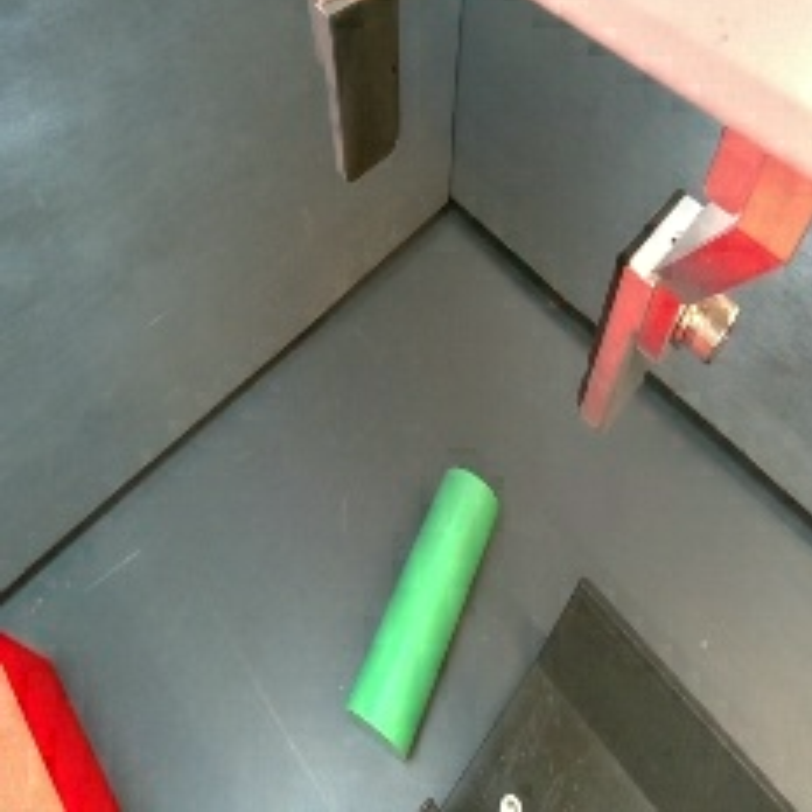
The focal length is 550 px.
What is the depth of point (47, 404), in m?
0.28
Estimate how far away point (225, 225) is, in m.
0.33
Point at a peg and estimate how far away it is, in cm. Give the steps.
Position in the image: (428, 610)
Endpoints: (388, 596), (457, 622)
Apparent size = √((457 - 388)² + (622 - 596)²) = 74 px
Real size ≈ 3.3 cm
Depth = focal length · real size / apparent size = 550 · 3.3 / 74 = 24.5 cm
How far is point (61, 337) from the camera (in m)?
0.29
